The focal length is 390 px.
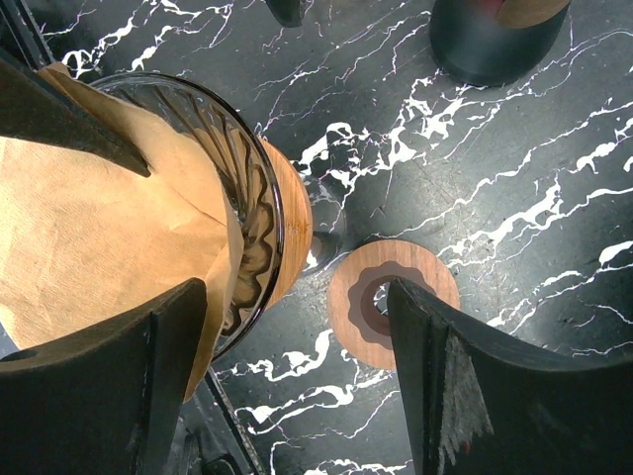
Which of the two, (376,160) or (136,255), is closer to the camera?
(136,255)

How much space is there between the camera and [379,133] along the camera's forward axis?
1.034 feet

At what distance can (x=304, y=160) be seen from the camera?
0.329 meters

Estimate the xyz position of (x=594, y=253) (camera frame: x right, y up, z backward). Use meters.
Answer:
(0.207, -0.009, -0.287)

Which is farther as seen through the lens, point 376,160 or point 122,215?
point 376,160

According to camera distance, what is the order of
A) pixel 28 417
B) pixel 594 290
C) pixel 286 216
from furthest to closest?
pixel 594 290 → pixel 286 216 → pixel 28 417

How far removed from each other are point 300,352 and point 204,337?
8.61 inches

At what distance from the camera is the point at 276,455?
1.144ft

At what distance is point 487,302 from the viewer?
30.4 cm

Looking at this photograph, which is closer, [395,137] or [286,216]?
[286,216]

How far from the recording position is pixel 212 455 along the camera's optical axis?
363 millimetres

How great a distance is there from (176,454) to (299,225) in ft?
1.007

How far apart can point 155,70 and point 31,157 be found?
0.830ft

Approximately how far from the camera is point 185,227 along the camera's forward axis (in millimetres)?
168

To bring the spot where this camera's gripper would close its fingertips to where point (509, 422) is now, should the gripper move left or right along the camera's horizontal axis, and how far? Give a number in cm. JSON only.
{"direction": "right", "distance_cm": 3.9}

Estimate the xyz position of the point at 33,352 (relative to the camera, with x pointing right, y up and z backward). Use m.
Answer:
(-0.055, -0.022, -0.075)

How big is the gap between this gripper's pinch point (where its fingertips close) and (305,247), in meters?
0.040

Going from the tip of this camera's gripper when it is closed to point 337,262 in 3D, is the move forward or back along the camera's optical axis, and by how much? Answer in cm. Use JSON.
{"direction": "forward", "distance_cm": 17.8}

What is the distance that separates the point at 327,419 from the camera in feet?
1.105

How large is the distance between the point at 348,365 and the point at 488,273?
137 millimetres

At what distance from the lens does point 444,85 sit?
0.994 feet

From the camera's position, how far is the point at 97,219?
15.7 cm

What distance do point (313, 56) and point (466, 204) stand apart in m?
0.174

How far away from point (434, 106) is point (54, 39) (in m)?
0.367

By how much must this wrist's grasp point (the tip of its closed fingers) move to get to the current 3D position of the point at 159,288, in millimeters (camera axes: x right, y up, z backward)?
(-61, -4, -20)

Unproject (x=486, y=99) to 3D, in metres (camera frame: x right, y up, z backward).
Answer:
(0.130, 0.109, -0.297)

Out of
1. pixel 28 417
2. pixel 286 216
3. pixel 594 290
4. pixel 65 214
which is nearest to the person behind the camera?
pixel 28 417
